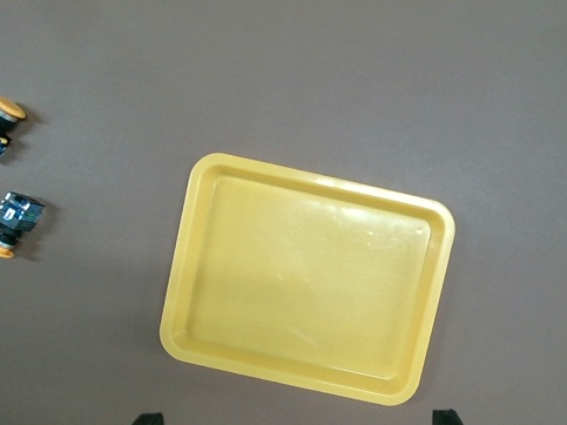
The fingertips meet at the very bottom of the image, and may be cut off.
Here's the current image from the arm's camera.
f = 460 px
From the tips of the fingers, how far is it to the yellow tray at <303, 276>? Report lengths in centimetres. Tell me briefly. Approximately 42.2 cm.
